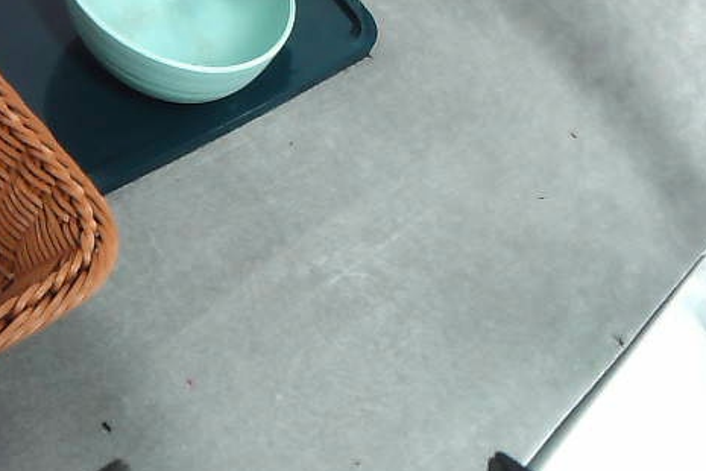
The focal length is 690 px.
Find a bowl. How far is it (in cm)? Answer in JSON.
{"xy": [184, 22], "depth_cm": 40.8}
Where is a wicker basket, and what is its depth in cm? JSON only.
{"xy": [5, 237], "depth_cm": 30.4}
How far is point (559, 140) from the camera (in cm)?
50.0
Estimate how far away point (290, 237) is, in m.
0.38
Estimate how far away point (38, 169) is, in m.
0.28
